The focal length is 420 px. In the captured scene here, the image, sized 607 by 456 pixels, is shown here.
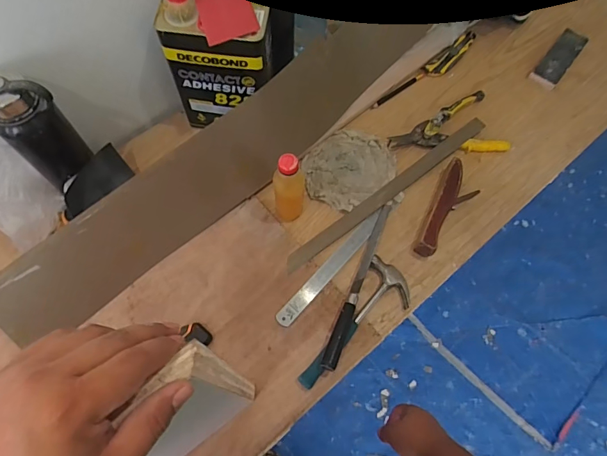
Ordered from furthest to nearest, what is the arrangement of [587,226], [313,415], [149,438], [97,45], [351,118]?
1. [587,226]
2. [313,415]
3. [351,118]
4. [97,45]
5. [149,438]

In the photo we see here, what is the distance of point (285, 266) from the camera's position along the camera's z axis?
72.7cm

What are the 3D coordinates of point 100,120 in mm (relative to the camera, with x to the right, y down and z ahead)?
(-367, -194, 755)

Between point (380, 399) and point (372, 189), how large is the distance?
2.342ft

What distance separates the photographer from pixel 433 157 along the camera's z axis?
2.683 feet

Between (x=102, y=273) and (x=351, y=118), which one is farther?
(x=351, y=118)

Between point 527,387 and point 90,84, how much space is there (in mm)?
1336

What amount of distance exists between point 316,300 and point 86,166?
1.459 feet

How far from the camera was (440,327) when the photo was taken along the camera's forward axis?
1.298 meters

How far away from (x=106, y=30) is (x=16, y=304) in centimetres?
44.9

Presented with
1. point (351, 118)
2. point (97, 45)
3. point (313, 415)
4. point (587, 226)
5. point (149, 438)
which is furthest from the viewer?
point (587, 226)

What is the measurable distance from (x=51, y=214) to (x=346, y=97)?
579 mm

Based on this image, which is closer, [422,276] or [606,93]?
[422,276]

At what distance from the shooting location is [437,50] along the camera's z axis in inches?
35.92

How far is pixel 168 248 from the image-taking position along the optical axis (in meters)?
0.719

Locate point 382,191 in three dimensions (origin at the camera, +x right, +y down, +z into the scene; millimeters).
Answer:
(149, -68, 787)

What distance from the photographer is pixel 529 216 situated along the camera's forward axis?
4.798 feet

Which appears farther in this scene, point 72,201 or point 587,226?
point 587,226

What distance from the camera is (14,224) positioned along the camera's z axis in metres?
0.648

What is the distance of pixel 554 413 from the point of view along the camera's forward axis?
1190mm

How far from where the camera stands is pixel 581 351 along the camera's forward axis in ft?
4.144

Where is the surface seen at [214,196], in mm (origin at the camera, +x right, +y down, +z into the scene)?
(-156, -54, 729)

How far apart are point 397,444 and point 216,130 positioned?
53.8 cm
